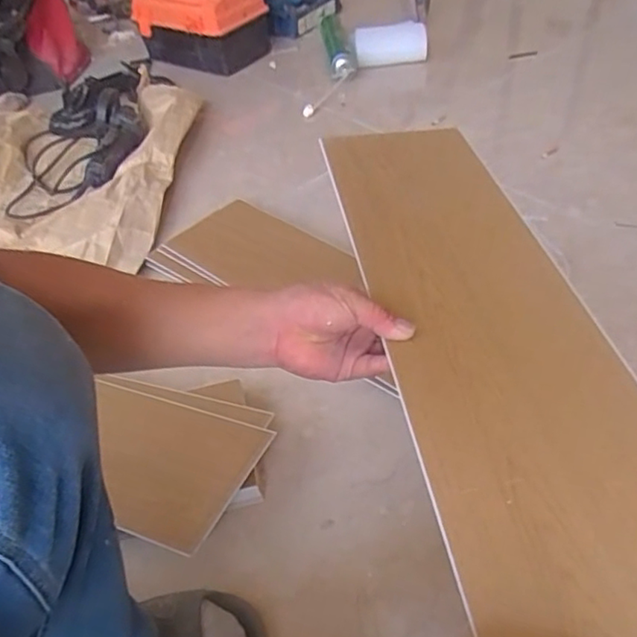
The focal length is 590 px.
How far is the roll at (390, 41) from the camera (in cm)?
156.8
